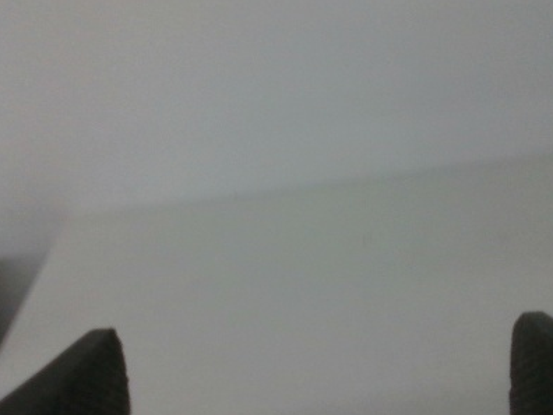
[request] What is the depth value of the spot at pixel x=521, y=73? Answer in a sentence.
[reply] Relative to the camera, the spot at pixel x=521, y=73 sits at a depth of 59.0 cm.
[request] Can you measure the spot at pixel x=147, y=255 to the spot at pixel x=521, y=73? Answer in a sentence.
[reply] The direct distance between the spot at pixel x=147, y=255 and the spot at pixel x=521, y=73 works out to 38.9 cm.
[request] Give an estimate of the distance between the spot at pixel x=252, y=88 and the spot at pixel x=430, y=289. Answer in a sentence.
[reply] From the spot at pixel x=252, y=88 to the spot at pixel x=430, y=289 it is 26.1 cm.
